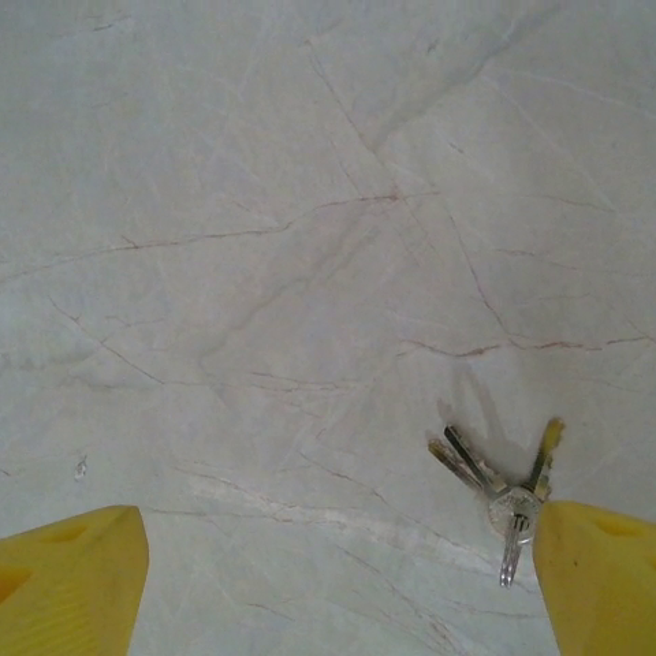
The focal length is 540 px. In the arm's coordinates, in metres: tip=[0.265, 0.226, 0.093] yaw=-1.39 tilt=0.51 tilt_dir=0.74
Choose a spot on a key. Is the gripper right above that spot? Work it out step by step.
Key: pixel (500, 484)
Going straight down, the gripper lands at: (410, 432)
Error right in the picture ≈ 0.028 m
Error up in the picture ≈ -0.014 m
Picture right, in the arm's axes = (cos(yaw), sin(yaw)) = (cos(-1.39), sin(-1.39)) = (0.180, -0.984)
Picture up, in the arm's axes = (-sin(yaw), cos(yaw)) = (0.984, 0.180)
Move = error right × picture right + error up × picture up = 0.028 × (0.180, -0.984) + (-0.014) × (0.984, 0.180) = (-0.009, -0.030) m
Target = tip + move = (0.265, 0.226) + (-0.009, -0.030) = (0.256, 0.196) m
Length of the move = √((-0.009)² + (-0.030)²) = 0.031 m
Lined up (within 0.02 m)? 0.031 ≥ 0.02, so no
